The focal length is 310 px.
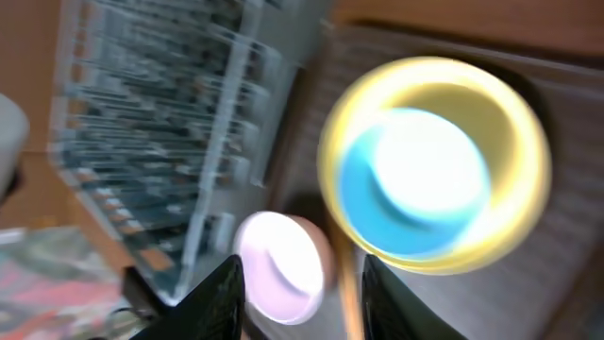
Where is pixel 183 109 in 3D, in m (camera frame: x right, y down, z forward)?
(-0.188, -0.097, 0.496)

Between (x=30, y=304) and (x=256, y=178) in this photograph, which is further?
(x=30, y=304)

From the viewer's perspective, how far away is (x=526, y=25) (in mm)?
238

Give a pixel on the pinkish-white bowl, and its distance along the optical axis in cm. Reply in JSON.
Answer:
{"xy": [278, 264], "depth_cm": 39.1}

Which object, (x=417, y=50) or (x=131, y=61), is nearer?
(x=417, y=50)

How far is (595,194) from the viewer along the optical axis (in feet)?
0.70

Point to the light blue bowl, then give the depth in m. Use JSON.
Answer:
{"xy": [414, 184], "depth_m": 0.287}

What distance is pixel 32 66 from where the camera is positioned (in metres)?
0.66

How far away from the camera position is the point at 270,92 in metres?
0.33

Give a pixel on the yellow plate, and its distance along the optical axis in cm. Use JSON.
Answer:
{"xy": [524, 123], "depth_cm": 23.2}

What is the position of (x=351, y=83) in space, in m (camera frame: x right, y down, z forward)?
(0.056, -0.091, 0.328)

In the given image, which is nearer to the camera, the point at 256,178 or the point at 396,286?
the point at 396,286

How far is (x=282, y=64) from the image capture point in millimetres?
324

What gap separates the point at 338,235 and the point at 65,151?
607 millimetres

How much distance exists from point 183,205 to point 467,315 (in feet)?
1.37

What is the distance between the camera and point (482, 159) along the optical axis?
0.833 feet

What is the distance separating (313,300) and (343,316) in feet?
0.17

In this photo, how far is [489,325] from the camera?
10.00 inches

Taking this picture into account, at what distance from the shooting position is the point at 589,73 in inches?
8.44

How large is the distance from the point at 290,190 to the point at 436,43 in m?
0.22
